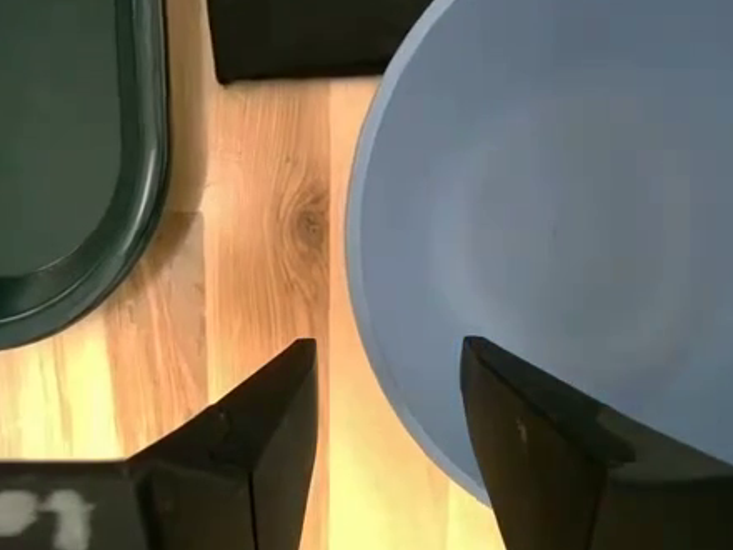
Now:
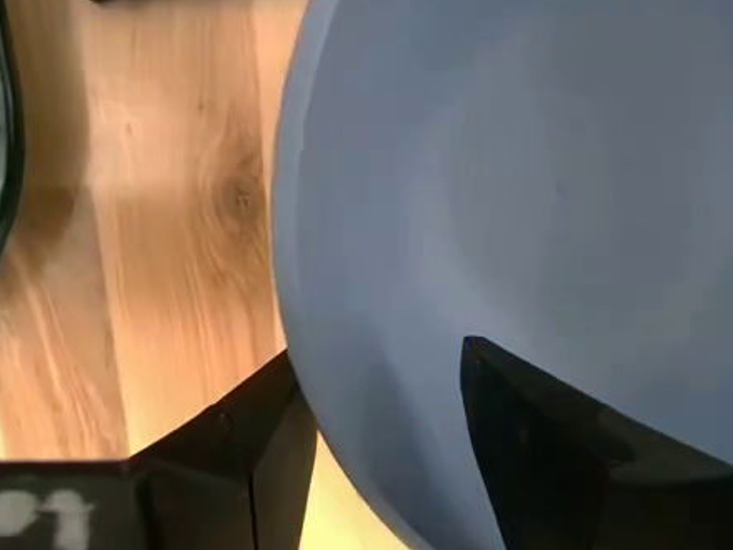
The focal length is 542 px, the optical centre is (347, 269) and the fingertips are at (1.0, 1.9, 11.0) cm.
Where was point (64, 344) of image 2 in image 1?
[169, 331]
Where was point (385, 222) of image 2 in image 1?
[416, 247]
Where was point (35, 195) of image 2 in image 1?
[164, 217]
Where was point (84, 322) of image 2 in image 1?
[186, 315]
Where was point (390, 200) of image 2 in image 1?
[420, 232]
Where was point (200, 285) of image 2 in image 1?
[275, 293]
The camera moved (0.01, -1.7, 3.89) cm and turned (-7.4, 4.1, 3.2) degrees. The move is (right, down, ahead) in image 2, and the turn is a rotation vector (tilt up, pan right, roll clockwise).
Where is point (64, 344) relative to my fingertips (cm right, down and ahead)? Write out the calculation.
In image 1: (169, 331)
Lens distortion: small
Corrected for the turn = (169, 331) rotated by (7.4, -4.1, -3.2) degrees = (128, 273)
Disparity in y = 273 − 344 = -71 px
Pixels from centre = 273 − 269 = 4 px
Depth = (focal length × move down − pixels from centre × move ahead) / disparity = (542 × (-1.7) − 4 × 3.89) / (-71) = (-921.4 − 15.56) / (-71) = -936.96 / (-71) = 13.2 cm
Right of the camera = (x − centre x) × depth / focal length = (64 − 347) × 13.2 / 542 = -6.9 cm
Down from the camera = (y − centre y) × depth / focal length = (344 − 269) × 13.2 / 542 = 1.8 cm
Offset = (right, down, depth) − fingertips = (-6.9, 1.8, 13.2) − (1.0, 1.9, 11.0) = (-7.9, -0.1, 2.2) cm
Would closing now pinch that exact spot? no
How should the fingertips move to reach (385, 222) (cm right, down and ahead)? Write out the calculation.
In image 1: (416, 247)
Lens distortion: small
Corrected for the turn = (416, 247) rotated by (7.4, -4.1, -3.2) degrees = (374, 174)
Disparity in y = 174 − 222 = -48 px
Pixels from centre = 174 − 269 = -95 px
Depth = (focal length × move down − pixels from centre × move ahead) / disparity = (542 × (-1.7) − (-95) × 3.89) / (-48) = (-921.4 − (-369.55)) / (-48) = -551.85 / (-48) = 11.5 cm
Right of the camera = (x − centre x) × depth / focal length = (385 − 347) × 11.5 / 542 = 0.8 cm
Down from the camera = (y − centre y) × depth / focal length = (222 − 269) × 11.5 / 542 = -1.0 cm
Offset = (right, down, depth) − fingertips = (0.8, -1.0, 11.5) − (1.0, 1.9, 11.0) = (-0.2, -2.9, 0.5) cm
Would closing now pinch that exact spot? no
